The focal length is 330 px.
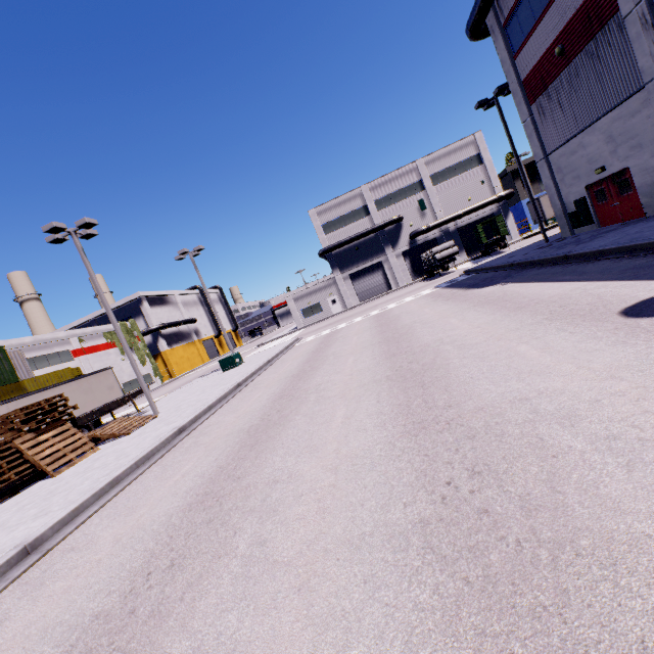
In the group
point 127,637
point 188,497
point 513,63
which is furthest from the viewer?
point 513,63

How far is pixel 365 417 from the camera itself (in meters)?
6.03

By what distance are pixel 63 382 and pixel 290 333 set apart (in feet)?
91.5

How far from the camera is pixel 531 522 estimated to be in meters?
2.59

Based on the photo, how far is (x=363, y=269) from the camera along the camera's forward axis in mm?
47281

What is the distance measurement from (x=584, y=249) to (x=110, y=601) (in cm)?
1637

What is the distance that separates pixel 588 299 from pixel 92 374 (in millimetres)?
28246

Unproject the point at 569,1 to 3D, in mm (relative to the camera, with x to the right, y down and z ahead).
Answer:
(10530, -14121, 14188)

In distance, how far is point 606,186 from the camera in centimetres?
1623

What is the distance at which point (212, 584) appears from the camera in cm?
338

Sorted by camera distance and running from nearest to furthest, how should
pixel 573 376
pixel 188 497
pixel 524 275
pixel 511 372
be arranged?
1. pixel 573 376
2. pixel 511 372
3. pixel 188 497
4. pixel 524 275

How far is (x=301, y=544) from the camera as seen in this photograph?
3.42 m

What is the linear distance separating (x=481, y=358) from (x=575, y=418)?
3014 mm

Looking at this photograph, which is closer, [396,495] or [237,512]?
[396,495]

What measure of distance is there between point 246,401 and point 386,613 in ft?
33.7

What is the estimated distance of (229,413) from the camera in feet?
36.7

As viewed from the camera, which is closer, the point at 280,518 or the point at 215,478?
the point at 280,518

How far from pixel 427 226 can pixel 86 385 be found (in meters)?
40.7

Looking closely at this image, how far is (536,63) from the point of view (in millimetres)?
17328

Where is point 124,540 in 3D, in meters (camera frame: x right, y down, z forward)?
(-3.20, 3.36, 5.15)

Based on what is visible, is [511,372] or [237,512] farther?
[511,372]

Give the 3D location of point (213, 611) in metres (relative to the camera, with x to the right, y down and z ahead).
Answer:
(-1.05, 2.63, 3.02)

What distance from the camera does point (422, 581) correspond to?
2477 millimetres
